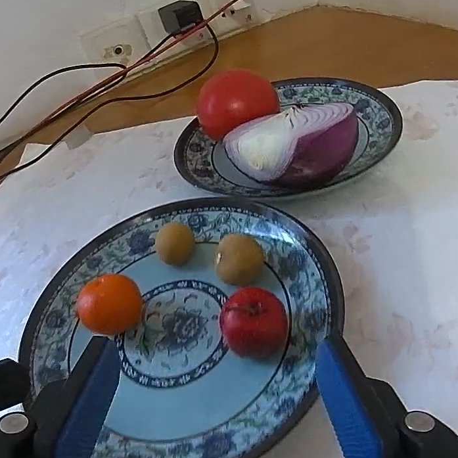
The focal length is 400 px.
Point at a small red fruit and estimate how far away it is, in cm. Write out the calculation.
Pixel: (254, 321)
Edge pixels: (254, 286), (254, 357)
Size in the image = 357 - 286 = 71 px
Physical size: about 3.1 cm
Depth = focal length * physical size / size in the image = 400 * 3.1 / 71 = 17.5 cm
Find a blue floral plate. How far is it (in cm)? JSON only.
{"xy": [53, 323], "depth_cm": 22.3}
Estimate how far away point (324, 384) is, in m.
0.106
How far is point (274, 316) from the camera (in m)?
0.168
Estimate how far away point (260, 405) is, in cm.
16.1
